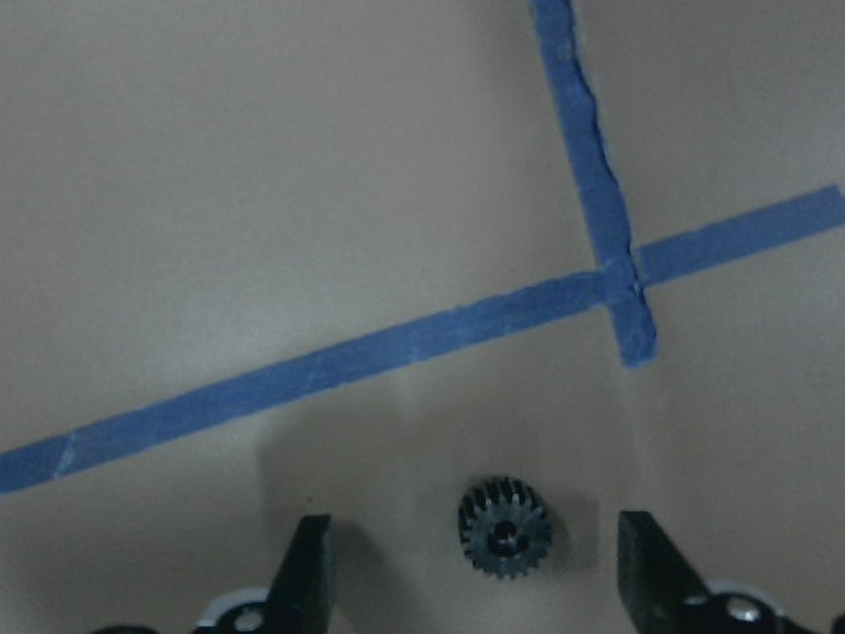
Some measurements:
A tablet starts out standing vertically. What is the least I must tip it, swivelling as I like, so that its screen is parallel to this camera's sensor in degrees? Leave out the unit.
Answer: 81
